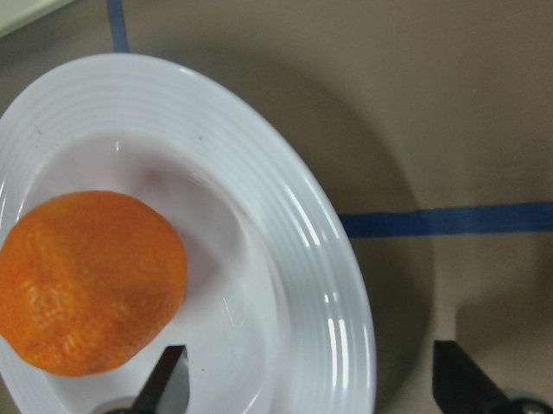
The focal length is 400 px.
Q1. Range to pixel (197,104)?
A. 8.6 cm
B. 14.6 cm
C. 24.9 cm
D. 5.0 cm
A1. B.

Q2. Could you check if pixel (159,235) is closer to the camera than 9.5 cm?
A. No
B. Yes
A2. A.

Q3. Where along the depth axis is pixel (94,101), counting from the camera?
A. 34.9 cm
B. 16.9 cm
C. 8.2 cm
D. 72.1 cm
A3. B.

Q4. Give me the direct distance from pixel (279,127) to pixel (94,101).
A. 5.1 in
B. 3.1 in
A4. B.

